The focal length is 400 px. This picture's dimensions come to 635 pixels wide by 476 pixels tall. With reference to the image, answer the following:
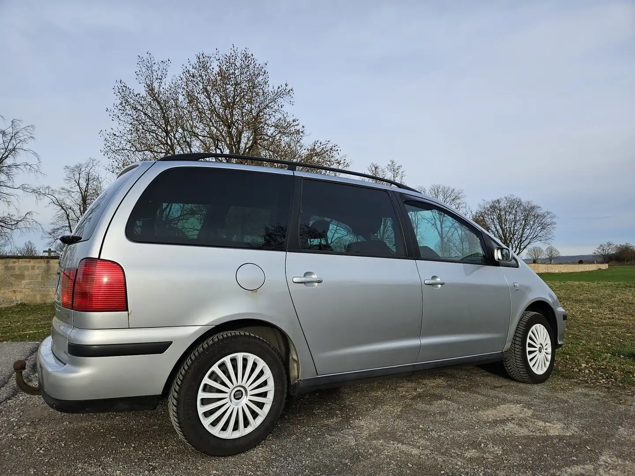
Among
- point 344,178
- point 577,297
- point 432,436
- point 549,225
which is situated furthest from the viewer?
point 549,225

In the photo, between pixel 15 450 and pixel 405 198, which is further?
pixel 405 198

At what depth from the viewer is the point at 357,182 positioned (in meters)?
3.34

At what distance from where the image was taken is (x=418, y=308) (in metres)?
3.19

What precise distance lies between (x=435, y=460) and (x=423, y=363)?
0.94 m

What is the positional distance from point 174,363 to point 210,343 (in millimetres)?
221

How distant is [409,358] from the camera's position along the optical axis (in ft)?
10.4

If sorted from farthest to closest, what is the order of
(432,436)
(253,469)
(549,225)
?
1. (549,225)
2. (432,436)
3. (253,469)

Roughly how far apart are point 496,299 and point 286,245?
7.10 feet

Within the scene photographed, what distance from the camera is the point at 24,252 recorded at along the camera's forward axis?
140 ft

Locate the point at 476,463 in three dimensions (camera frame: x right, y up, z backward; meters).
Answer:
(0.93, -1.31, -2.36)

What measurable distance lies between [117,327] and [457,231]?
9.76 feet

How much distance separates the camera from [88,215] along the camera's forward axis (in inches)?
106

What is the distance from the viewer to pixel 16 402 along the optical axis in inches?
133

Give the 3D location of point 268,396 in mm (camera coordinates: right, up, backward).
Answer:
(-307, -1000, -2545)

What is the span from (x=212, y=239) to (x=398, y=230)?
159 cm

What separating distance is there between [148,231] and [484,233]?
3.09m

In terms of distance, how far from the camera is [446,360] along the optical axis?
3410 millimetres

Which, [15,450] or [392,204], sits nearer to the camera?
[15,450]

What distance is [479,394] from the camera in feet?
11.8

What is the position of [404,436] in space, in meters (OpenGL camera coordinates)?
(0.58, -1.33, -2.71)

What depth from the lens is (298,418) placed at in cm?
301
